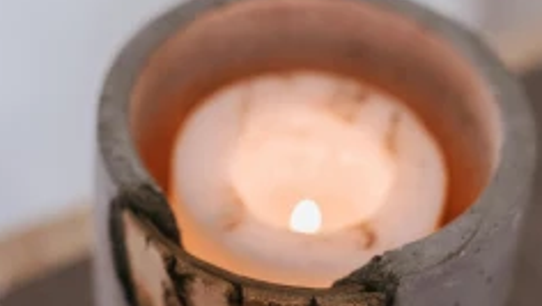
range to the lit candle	354 millimetres.
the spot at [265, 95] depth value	364 millimetres.
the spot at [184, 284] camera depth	312 millimetres.
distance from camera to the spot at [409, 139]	355 millimetres.
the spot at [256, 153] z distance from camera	356 millimetres.
